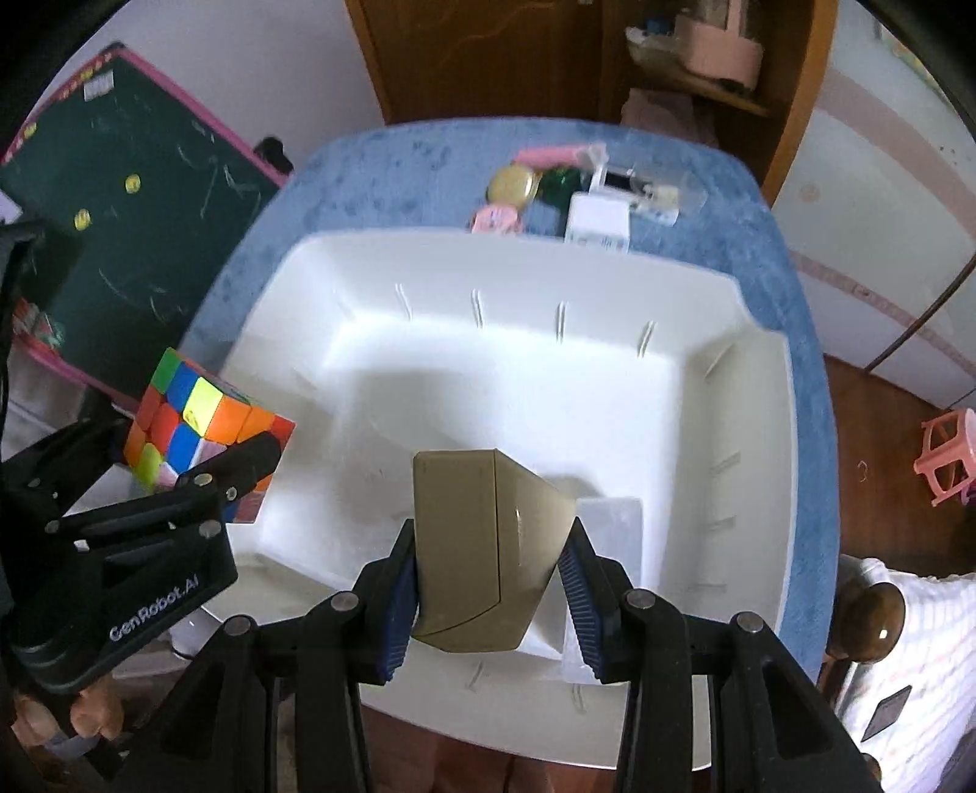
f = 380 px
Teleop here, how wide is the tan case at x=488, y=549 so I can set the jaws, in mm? 39
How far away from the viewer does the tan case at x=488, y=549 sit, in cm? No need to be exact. 9
